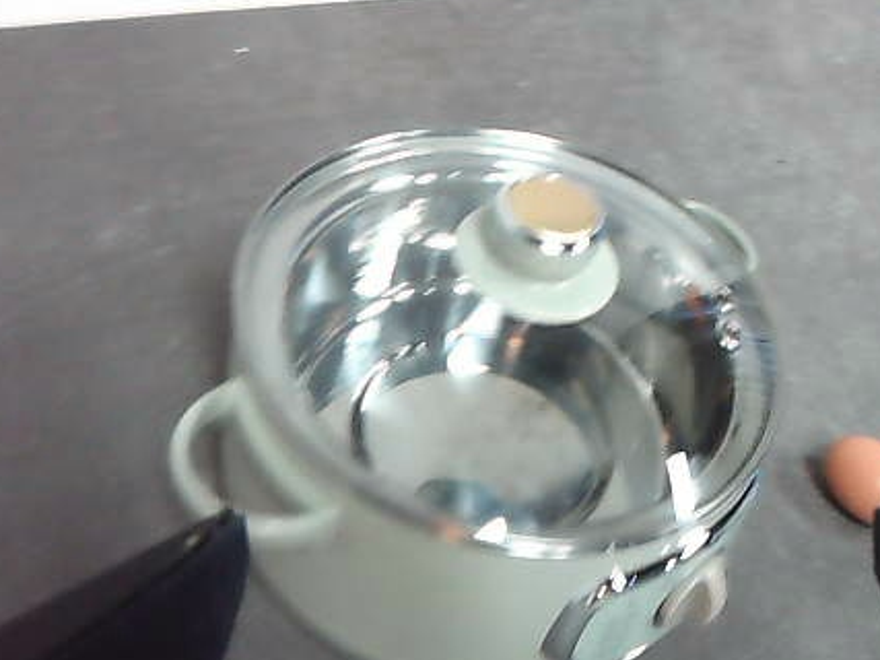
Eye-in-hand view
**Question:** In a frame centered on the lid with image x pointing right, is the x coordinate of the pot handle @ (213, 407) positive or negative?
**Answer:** negative

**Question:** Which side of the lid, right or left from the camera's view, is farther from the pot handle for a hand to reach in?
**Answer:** right

